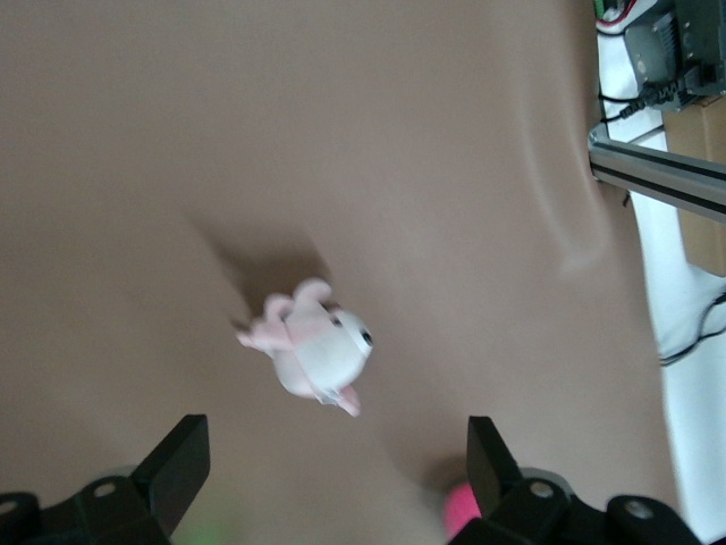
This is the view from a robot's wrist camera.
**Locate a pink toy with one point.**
(457, 508)

